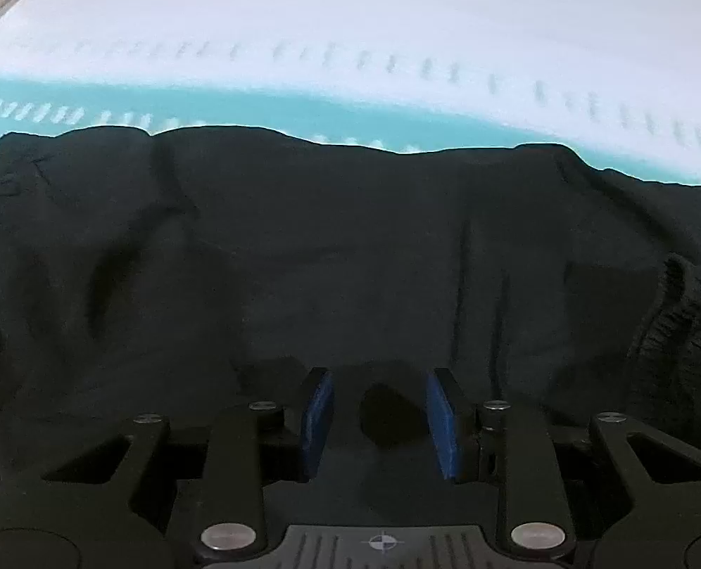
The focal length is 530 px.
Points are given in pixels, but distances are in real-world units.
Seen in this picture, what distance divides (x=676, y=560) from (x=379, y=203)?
16.6 cm

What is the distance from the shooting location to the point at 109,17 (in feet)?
1.09

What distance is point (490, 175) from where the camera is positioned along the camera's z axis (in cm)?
20.6

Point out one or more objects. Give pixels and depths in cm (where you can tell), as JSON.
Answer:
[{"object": "gathered waistband", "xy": [691, 314]}, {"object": "white sheet", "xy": [459, 25], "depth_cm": 30.5}, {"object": "black pants", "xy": [318, 271], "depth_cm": 19.2}]

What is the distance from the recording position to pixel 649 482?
0.218 ft

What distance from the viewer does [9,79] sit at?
30.5cm

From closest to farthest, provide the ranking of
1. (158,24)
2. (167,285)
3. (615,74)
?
(167,285)
(615,74)
(158,24)

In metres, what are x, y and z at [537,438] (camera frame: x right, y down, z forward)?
(0.032, 0.027, 0.085)

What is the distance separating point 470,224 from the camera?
0.643 feet

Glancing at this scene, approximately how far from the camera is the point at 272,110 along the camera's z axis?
10.60 inches

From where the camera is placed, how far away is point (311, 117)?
0.871 ft

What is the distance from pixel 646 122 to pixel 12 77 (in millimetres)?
427

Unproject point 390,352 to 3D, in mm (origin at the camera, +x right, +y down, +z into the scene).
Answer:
(14, 23, 180)

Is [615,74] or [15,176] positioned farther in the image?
[615,74]

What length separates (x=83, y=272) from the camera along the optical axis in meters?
0.19

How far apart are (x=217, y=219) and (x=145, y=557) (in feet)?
0.51

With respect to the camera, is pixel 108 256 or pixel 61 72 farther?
pixel 61 72

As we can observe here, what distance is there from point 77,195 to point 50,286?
0.04 meters
